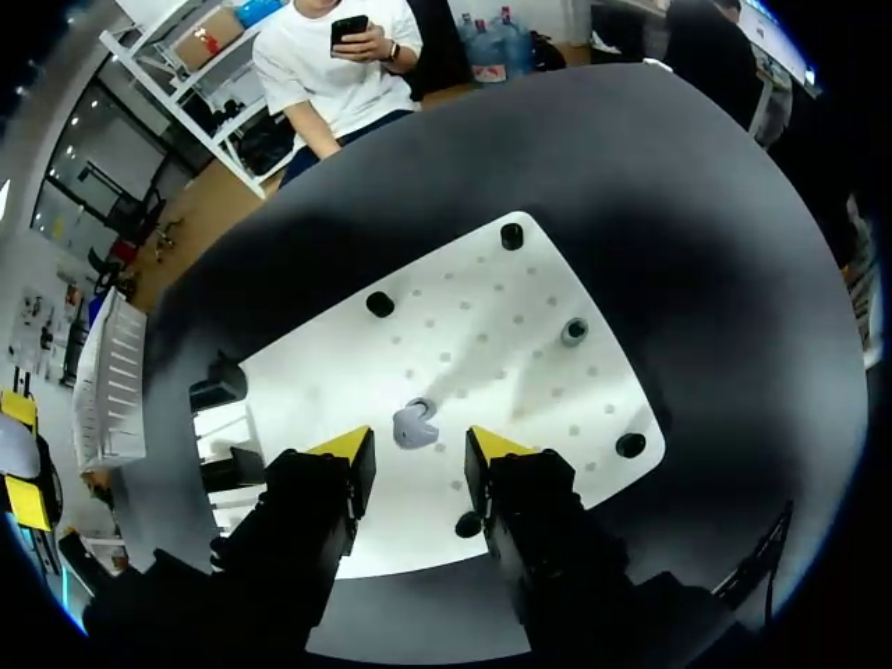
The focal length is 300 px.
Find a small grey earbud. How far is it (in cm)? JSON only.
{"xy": [414, 425], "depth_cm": 11.0}
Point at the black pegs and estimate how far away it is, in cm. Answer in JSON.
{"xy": [630, 446], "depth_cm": 10.0}
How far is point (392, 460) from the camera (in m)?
0.135
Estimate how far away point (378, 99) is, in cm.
64.3
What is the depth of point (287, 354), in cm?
17.4
